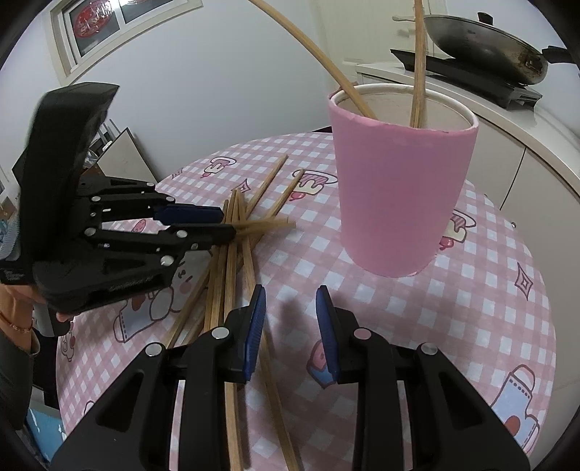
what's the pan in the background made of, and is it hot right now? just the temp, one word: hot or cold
Can't tell, a photo doesn't show temperature.
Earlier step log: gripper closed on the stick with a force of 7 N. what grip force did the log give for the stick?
The log gave a grip force of 7 N.
From where this photo was taken, how far away is the pink cup located at 398,188? Tell me briefly.
Close to 3.5 in.
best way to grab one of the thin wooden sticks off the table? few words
pinch gently near the middle
What's the camera's distance to the spot at pixel 254,55? Tell me briefly.
About 41.6 in.
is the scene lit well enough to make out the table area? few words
yes, bright and even
